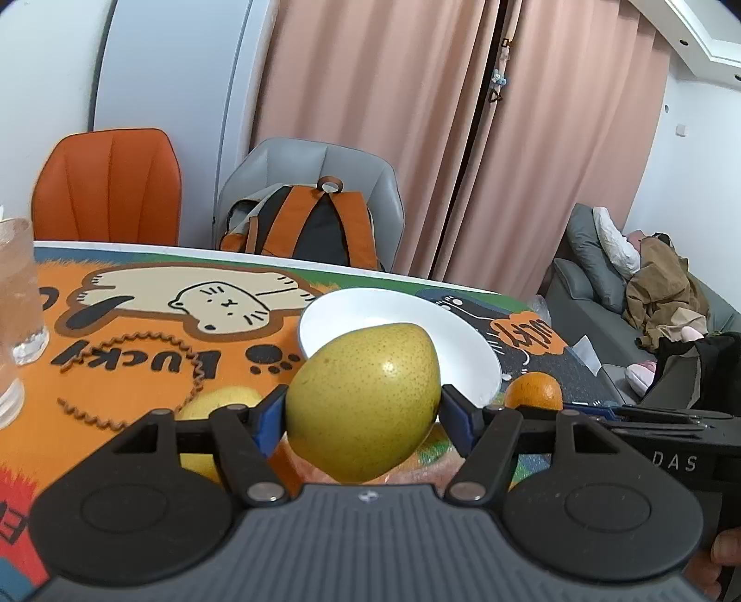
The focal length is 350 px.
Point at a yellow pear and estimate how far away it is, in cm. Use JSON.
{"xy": [361, 404], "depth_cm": 11.4}
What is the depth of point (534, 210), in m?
1.722
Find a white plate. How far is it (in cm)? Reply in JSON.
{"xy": [469, 364], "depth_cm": 35.6}
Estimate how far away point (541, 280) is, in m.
2.040
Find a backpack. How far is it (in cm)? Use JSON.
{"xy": [323, 224], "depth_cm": 76.1}
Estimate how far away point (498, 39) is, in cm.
120.2
